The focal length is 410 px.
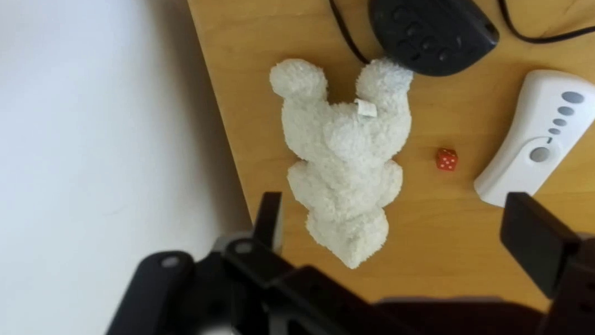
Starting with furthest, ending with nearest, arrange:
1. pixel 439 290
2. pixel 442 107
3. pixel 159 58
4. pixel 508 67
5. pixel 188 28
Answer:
pixel 439 290 → pixel 188 28 → pixel 159 58 → pixel 442 107 → pixel 508 67

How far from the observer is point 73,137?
291mm

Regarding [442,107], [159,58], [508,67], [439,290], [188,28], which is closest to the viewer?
[508,67]

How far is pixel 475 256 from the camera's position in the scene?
447 mm

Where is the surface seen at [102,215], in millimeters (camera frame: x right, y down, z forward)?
(-148, 36, 317)

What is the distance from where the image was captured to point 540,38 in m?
0.316

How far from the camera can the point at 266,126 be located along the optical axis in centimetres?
39.6

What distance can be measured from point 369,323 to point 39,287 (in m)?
0.257

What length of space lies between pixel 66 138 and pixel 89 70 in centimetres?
5.7

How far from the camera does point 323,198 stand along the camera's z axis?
1.151 ft

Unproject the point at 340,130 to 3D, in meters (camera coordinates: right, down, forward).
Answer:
(0.031, -0.027, 0.299)

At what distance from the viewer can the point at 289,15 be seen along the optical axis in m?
0.337

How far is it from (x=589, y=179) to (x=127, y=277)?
0.426 meters

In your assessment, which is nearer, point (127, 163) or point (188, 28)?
point (127, 163)

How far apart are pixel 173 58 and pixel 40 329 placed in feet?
0.878

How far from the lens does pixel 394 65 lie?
32.3 centimetres

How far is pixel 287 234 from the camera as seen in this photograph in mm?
469

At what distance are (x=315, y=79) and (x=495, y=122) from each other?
168 mm

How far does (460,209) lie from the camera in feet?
1.365

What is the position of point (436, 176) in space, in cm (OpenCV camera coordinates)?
(13.8, 0.9, 39.9)

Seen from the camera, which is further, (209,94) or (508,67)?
(209,94)

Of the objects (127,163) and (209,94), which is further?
(209,94)

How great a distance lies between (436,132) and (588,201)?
0.556 ft
